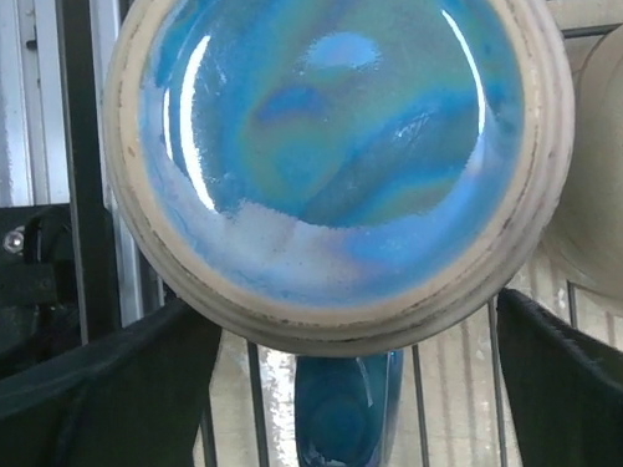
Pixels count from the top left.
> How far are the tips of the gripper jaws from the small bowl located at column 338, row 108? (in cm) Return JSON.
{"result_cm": 7.1}
